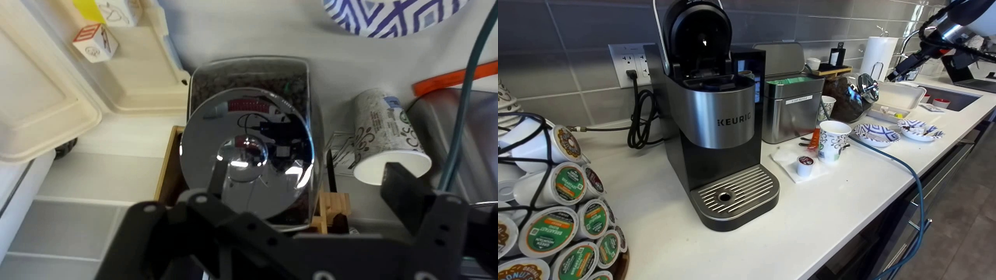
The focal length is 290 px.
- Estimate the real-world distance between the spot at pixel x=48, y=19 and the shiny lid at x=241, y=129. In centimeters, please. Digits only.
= 24.6
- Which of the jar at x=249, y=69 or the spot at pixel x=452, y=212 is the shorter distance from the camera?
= spot at pixel x=452, y=212
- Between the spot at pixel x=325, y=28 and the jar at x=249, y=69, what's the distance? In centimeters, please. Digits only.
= 10.2
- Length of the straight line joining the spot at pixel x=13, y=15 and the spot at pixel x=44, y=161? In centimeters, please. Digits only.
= 28.9
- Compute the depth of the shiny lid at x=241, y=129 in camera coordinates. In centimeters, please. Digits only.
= 26.9
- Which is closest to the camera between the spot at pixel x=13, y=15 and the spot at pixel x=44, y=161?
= spot at pixel x=13, y=15
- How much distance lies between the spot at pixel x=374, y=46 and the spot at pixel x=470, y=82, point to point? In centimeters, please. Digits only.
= 10.7
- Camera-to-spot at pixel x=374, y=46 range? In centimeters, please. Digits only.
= 34.1
